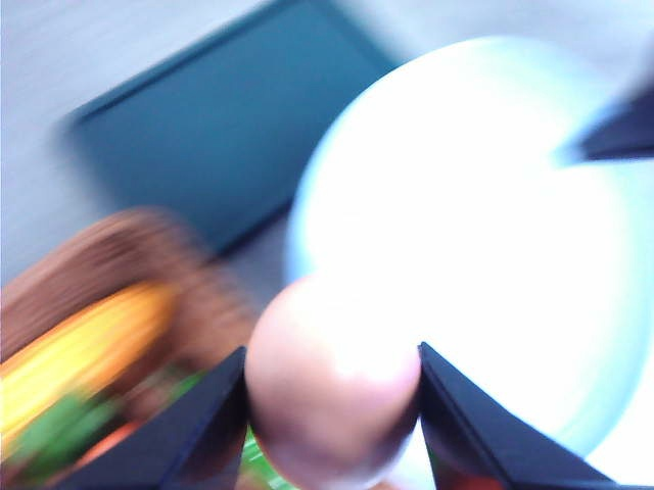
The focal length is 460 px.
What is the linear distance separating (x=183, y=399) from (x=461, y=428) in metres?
0.050

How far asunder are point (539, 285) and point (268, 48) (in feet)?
1.033

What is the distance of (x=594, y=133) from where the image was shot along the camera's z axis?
0.213m

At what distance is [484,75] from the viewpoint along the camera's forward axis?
220 millimetres

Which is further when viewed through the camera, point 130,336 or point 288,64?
point 288,64

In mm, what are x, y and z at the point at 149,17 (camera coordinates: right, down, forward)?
(-169, -201, 413)

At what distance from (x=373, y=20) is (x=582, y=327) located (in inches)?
13.43

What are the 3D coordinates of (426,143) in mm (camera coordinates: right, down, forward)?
(40, -47, 218)

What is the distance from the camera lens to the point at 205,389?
9.0 centimetres

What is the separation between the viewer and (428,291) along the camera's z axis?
212 mm

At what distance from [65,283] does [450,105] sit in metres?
0.244

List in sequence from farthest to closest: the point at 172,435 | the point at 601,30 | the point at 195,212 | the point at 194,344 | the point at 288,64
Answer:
the point at 601,30, the point at 288,64, the point at 195,212, the point at 194,344, the point at 172,435

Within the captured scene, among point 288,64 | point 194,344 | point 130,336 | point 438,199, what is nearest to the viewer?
point 438,199

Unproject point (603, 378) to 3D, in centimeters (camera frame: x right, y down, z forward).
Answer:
(13.0, 6.6, 23.1)

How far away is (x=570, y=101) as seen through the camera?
23.1 cm

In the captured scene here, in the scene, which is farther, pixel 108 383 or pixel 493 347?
pixel 108 383

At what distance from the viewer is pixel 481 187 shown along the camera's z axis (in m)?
0.223

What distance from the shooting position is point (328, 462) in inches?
3.48

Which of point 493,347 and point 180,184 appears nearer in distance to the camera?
point 493,347

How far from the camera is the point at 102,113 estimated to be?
37.4 centimetres

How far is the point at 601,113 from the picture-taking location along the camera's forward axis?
8.66 inches

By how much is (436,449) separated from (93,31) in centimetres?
45.3

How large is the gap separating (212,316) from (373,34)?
307mm
